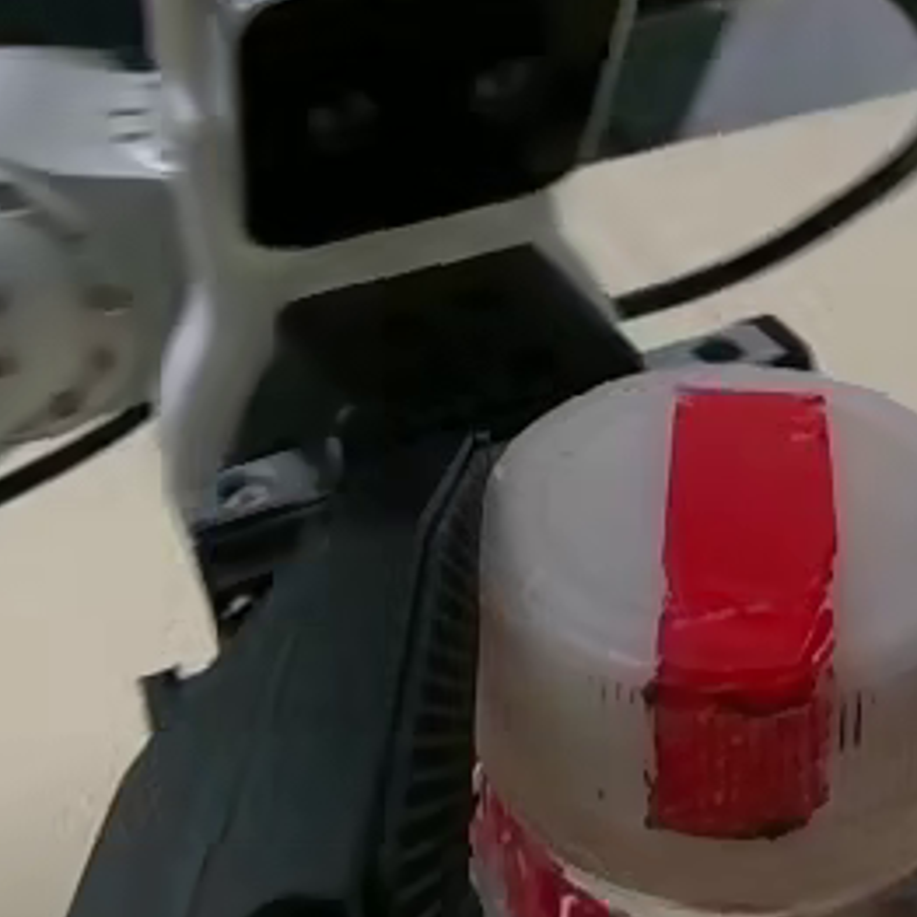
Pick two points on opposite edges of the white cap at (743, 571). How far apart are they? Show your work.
True size ~ 3.7 cm
Opposite edges: (730, 907), (751, 369)
Apparent size = sqrt((751 - 730)**2 + (907 - 369)**2) = 538 px
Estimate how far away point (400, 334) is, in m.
0.165
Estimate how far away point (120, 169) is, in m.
0.228
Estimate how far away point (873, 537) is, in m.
0.088
